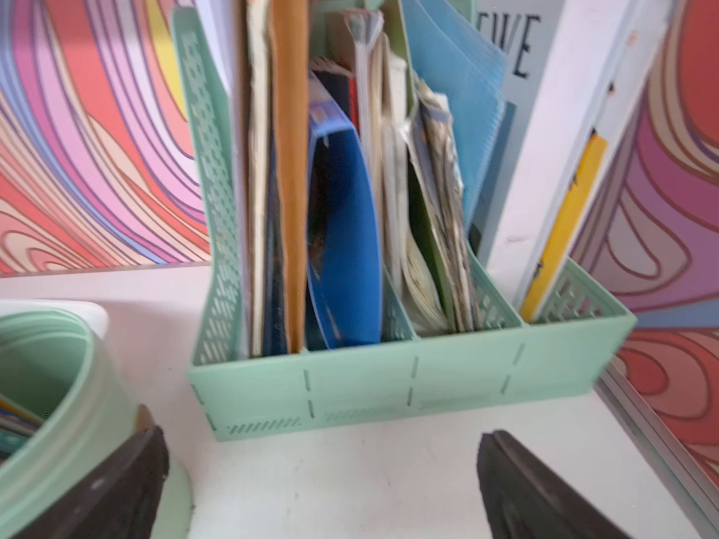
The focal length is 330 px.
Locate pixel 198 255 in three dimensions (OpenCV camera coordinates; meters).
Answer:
(-0.246, -0.020, 0.471)

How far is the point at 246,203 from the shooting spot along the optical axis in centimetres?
18.3

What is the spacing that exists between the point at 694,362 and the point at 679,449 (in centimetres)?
8.1

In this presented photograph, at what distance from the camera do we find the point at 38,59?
0.32m

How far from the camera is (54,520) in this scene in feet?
0.19

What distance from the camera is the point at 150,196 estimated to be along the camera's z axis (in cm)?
41.4

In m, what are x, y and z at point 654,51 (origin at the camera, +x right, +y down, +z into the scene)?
(0.174, -0.121, 0.210)

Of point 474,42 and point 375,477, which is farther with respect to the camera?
point 375,477

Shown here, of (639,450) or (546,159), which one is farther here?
(639,450)

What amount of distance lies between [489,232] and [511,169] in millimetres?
54

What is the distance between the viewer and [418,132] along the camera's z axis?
0.605ft

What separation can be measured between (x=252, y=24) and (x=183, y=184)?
335 millimetres

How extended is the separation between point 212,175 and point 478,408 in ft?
1.01

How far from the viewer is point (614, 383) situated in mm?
344

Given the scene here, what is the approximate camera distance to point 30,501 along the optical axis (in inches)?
4.21

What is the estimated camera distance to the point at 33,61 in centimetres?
32.2

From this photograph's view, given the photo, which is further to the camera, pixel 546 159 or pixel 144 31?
pixel 144 31

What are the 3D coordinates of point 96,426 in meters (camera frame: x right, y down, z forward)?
(-0.117, 0.065, 0.134)

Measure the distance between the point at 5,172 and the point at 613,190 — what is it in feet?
2.43

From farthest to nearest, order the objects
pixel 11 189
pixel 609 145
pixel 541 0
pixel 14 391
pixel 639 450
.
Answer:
1. pixel 11 189
2. pixel 639 450
3. pixel 609 145
4. pixel 541 0
5. pixel 14 391

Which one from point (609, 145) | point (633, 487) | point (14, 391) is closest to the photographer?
point (14, 391)

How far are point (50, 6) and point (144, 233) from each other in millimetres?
250

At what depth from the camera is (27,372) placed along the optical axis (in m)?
0.18
